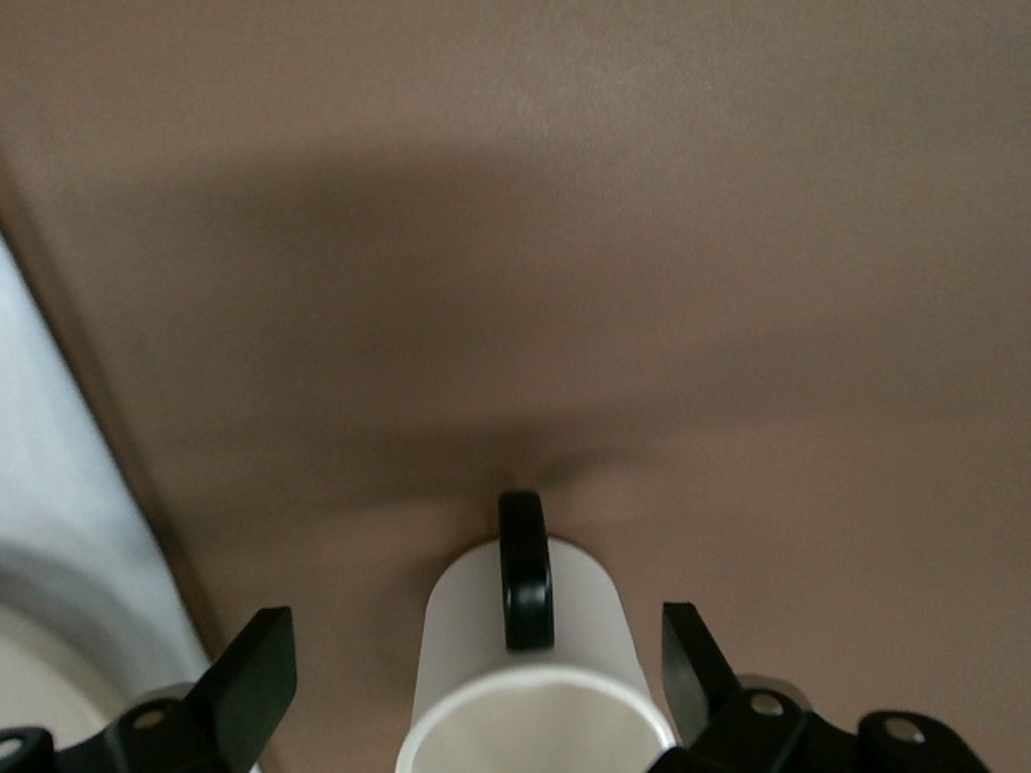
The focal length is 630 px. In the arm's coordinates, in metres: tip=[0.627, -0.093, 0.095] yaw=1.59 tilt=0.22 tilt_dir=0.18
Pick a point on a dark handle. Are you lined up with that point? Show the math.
Dark handle: at (521, 514)
Spot straight below the gripper: (482, 451)
Gap right in the picture ≈ 0.014 m
Gap up in the picture ≈ -0.009 m
Picture right, in the arm's axes = (cos(yaw), sin(yaw)) = (cos(1.59), sin(1.59)) = (-0.019, 1.000)
Picture up, in the arm's axes = (-sin(yaw), cos(yaw)) = (-1.000, -0.019)
Move = gap right · picture right + gap up · picture up = 0.014 · (-0.019, 1.000) + (-0.009) · (-1.000, -0.019) = (0.009, 0.014) m
New position = tip + move = (0.627, -0.093) + (0.009, 0.014) = (0.636, -0.079) m
Length of the move = √(0.009² + 0.014²) = 0.017 m
Lined up (within 0.02 m)? 0.017 < 0.02, so yes
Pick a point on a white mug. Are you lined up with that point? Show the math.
White mug: at (567, 707)
Spot straight below the gripper: (482, 451)
Gap right in the picture ≈ 0.028 m
Gap up in the picture ≈ -0.063 m
Picture right, in the arm's axes = (cos(yaw), sin(yaw)) = (cos(1.59), sin(1.59)) = (-0.019, 1.000)
Picture up, in the arm's axes = (-sin(yaw), cos(yaw)) = (-1.000, -0.019)
Move = gap right · picture right + gap up · picture up = 0.028 · (-0.019, 1.000) + (-0.063) · (-1.000, -0.019) = (0.062, 0.029) m
New position = tip + move = (0.627, -0.093) + (0.062, 0.029) = (0.689, -0.064) m
Length of the move = √(0.062² + 0.029²) = 0.068 m
Lined up (within 0.02 m)? 0.068 ≥ 0.02, so no
